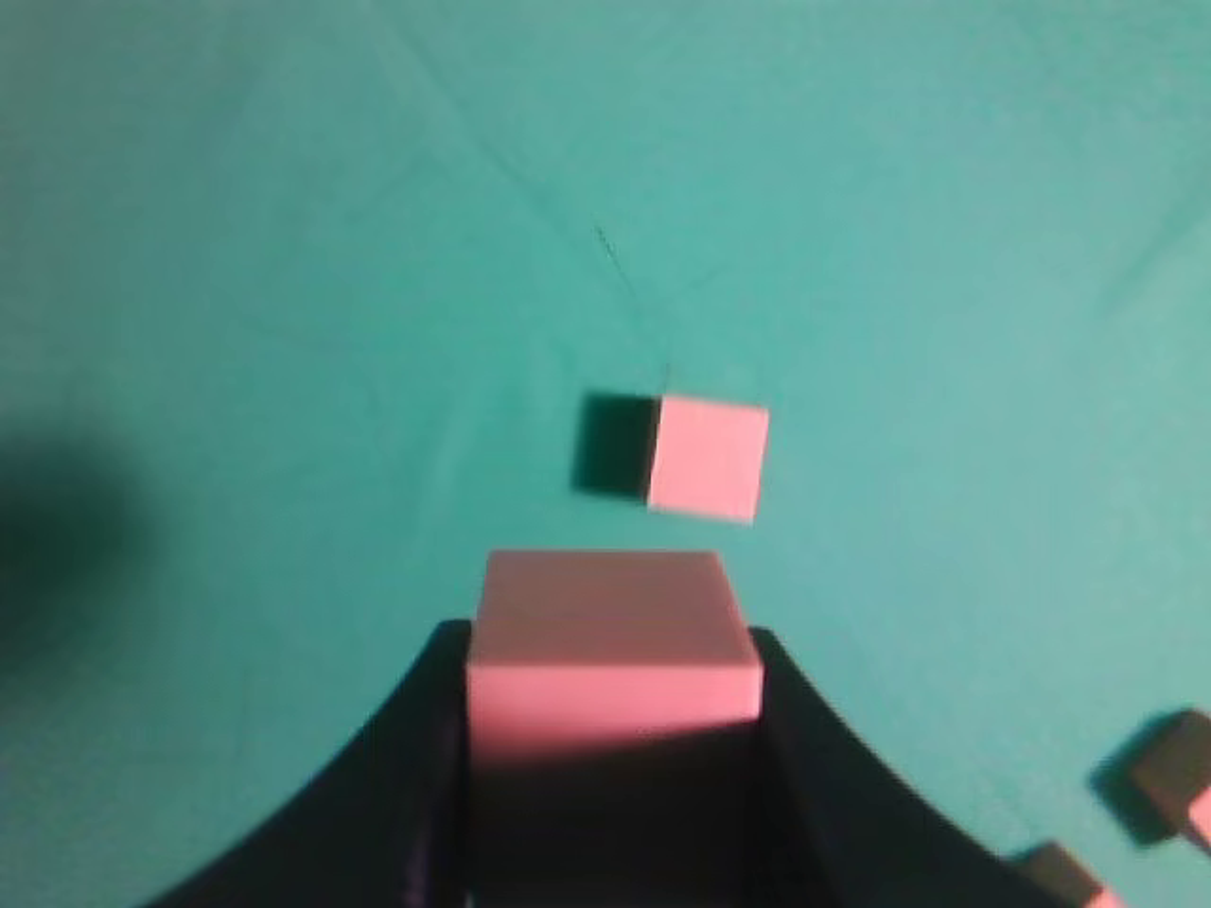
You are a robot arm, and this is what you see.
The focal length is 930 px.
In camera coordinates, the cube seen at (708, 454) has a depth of 26.6 centimetres.
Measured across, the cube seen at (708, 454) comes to 3.1 centimetres.
